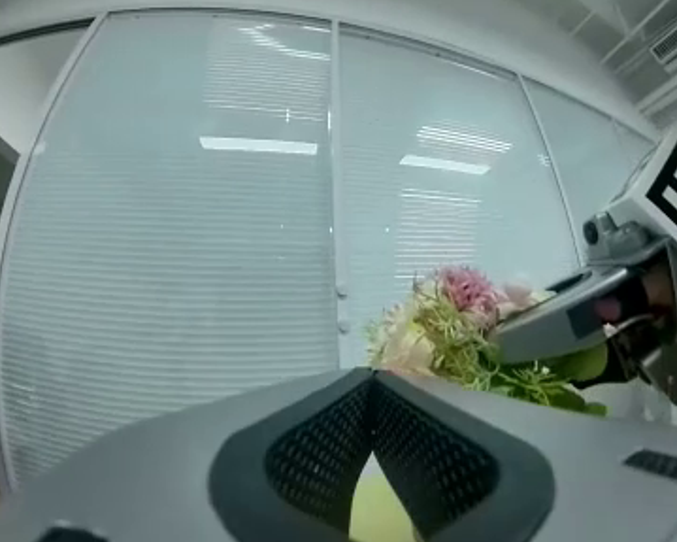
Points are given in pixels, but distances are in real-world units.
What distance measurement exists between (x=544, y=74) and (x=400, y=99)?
1.23 meters

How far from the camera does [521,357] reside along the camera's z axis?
14.7cm

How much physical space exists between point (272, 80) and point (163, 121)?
1.320 ft

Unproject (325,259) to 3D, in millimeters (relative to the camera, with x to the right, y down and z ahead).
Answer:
(-38, -32, 820)

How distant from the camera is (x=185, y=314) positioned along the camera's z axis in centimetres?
72.1

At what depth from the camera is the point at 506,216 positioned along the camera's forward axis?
0.98m

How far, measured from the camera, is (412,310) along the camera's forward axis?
164mm

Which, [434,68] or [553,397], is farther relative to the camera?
[434,68]

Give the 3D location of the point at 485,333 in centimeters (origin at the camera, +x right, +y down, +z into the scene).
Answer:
(9.0, 4.1, 16.2)

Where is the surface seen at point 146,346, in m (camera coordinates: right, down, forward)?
(-0.505, 0.206, 0.687)

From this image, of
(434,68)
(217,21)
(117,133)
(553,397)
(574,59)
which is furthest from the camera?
(574,59)

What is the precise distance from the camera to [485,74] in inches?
44.80

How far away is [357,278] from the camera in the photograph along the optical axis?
0.83m

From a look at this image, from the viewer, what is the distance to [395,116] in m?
0.96

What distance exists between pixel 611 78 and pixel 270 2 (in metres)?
3.14

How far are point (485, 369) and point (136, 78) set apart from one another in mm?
1256

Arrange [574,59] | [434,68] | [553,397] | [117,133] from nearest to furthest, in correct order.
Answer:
[553,397], [117,133], [434,68], [574,59]

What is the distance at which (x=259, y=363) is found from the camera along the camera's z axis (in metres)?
0.74

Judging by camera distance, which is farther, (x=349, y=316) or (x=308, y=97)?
(x=308, y=97)

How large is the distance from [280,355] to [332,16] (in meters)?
1.37

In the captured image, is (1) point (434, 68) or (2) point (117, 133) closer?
(2) point (117, 133)

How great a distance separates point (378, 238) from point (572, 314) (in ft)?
2.44

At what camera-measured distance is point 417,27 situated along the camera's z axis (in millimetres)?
1099
